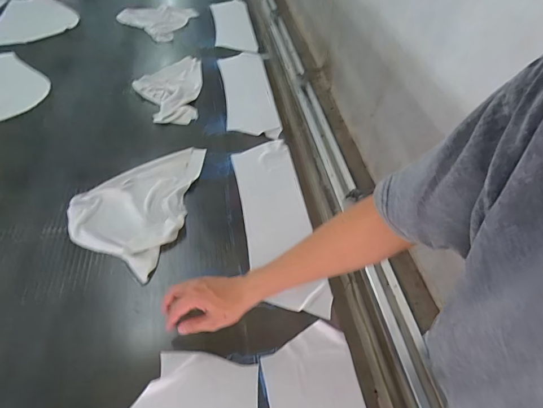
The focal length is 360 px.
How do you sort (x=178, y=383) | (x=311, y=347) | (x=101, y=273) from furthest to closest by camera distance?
(x=101, y=273) > (x=311, y=347) > (x=178, y=383)

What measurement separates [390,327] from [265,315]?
22.2cm

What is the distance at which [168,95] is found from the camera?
1.02m

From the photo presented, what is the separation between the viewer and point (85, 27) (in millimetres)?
1290

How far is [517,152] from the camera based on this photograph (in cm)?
27.4

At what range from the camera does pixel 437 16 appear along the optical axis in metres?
1.48

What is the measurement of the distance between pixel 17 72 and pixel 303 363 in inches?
47.13

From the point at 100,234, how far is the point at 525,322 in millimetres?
679

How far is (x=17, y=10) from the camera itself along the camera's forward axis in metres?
1.33

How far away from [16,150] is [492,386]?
963mm

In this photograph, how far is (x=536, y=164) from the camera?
0.26 metres

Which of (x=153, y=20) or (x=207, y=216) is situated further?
(x=153, y=20)

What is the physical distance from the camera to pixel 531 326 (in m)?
0.27

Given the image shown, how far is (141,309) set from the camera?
2.066 ft

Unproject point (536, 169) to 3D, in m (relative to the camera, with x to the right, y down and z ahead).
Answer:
(0.190, -0.025, 0.257)

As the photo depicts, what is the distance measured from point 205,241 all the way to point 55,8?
1230 mm

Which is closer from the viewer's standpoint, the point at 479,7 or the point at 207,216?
the point at 207,216

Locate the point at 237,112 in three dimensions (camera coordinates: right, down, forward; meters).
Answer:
(-0.118, -0.322, 1.262)

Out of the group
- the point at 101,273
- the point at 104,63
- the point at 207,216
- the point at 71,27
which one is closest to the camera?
the point at 101,273

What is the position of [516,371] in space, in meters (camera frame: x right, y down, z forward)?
(0.202, 0.138, 0.295)

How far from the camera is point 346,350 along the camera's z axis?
1.969ft

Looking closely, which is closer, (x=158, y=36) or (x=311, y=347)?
(x=311, y=347)

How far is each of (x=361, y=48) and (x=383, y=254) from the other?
1527 mm
